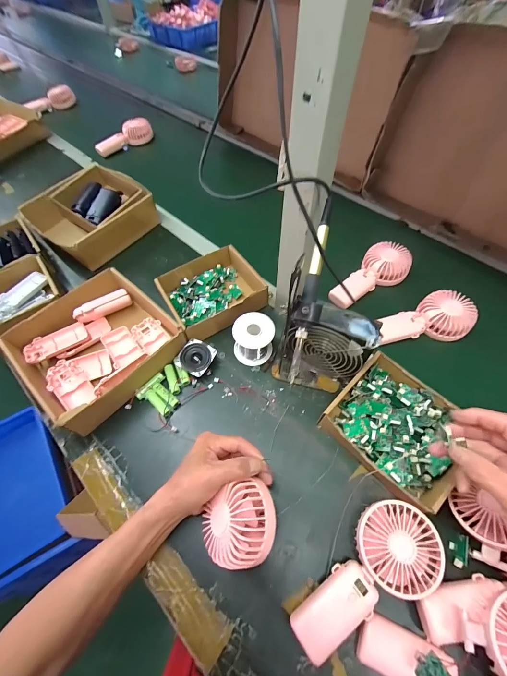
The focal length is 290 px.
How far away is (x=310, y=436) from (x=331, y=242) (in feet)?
1.397

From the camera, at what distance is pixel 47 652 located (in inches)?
10.95

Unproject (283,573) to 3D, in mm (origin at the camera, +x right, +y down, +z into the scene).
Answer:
(36, 283, 347)

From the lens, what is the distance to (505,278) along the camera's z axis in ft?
1.915

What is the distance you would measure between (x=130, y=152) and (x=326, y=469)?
40.66 inches

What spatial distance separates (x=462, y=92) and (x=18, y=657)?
3.250 feet

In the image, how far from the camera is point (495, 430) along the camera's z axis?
26.5 cm

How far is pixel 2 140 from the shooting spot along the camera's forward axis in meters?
0.786

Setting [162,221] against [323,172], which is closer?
[323,172]

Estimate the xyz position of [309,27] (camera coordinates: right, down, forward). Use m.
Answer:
(0.045, -0.245, 0.228)

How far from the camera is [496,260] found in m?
0.582

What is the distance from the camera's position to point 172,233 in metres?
0.652

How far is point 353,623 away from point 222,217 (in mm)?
1006

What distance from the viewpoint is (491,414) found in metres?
0.270

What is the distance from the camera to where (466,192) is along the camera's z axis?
61.5 centimetres

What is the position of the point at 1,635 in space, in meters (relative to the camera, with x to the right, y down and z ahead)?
(-0.243, 0.287, 0.278)

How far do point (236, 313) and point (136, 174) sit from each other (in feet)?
2.450

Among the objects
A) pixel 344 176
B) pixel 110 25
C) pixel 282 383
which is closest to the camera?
pixel 282 383

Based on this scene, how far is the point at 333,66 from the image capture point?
23.5cm

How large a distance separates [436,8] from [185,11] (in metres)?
1.306

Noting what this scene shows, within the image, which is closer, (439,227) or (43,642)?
(43,642)

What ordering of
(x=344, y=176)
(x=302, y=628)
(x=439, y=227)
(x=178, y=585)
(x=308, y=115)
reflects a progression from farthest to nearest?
(x=344, y=176)
(x=439, y=227)
(x=178, y=585)
(x=302, y=628)
(x=308, y=115)

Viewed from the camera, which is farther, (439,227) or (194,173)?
(194,173)
